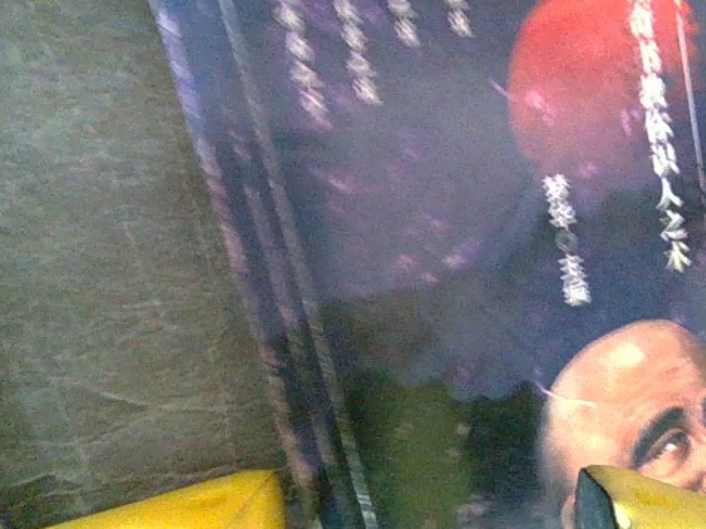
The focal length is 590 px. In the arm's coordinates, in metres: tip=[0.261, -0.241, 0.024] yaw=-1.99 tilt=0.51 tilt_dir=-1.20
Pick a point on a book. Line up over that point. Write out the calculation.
Book: at (553, 183)
Going straight down, the gripper lands at: (412, 485)
Error right in the picture ≈ 0.024 m
Error up in the picture ≈ 0.050 m
Picture right, in the arm's axes = (cos(yaw), sin(yaw)) = (cos(-1.99), sin(-1.99)) = (-0.407, -0.913)
Picture up, in the arm's axes = (-sin(yaw), cos(yaw)) = (0.913, -0.407)
Move = error right × picture right + error up × picture up = 0.024 × (-0.407, -0.913) + 0.050 × (0.913, -0.407) = (0.036, -0.042) m
New position = tip + move = (0.261, -0.241) + (0.036, -0.042) = (0.297, -0.283) m
Distance to move = √(0.036² + (-0.042)²) = 0.055 m
Lined up already (within 0.02 m)? 0.055 ≥ 0.02, so no
